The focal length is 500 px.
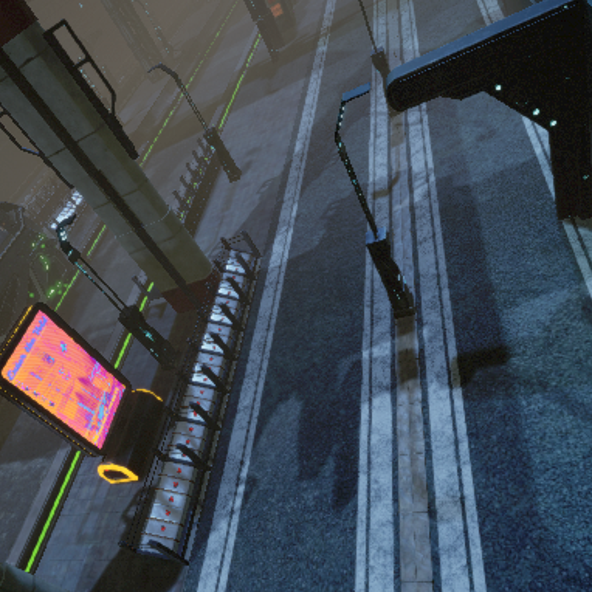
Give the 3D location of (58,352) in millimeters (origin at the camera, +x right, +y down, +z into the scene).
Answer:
(-11155, 2711, 22236)

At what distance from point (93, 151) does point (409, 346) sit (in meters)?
9.83

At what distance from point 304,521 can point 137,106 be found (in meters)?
43.4

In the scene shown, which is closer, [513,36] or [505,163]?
[513,36]

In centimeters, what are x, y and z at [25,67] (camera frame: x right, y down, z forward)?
(-660, -546, 1227)

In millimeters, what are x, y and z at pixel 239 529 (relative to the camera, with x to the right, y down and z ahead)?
(-1275, 5226, 10456)

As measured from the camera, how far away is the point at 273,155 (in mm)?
23969

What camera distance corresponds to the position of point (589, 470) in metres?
8.59

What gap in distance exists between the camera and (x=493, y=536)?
8.38 meters

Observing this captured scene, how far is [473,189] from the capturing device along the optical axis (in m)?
15.6

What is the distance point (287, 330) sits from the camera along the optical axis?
14.6m

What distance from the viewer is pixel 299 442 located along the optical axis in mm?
11500

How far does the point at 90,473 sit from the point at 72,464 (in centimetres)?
253

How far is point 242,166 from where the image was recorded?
81.2ft

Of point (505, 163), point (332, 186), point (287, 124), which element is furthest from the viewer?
point (287, 124)

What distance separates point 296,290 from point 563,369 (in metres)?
7.91

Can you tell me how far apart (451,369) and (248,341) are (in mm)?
6208

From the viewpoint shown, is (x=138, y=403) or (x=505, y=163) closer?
(x=138, y=403)

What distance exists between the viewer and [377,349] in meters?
12.6

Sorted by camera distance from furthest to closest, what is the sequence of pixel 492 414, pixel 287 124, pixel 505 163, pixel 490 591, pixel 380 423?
pixel 287 124 → pixel 505 163 → pixel 380 423 → pixel 492 414 → pixel 490 591

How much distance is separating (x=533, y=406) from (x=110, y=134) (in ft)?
39.8

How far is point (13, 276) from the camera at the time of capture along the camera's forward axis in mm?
21934

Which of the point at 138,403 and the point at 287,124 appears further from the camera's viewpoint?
the point at 287,124
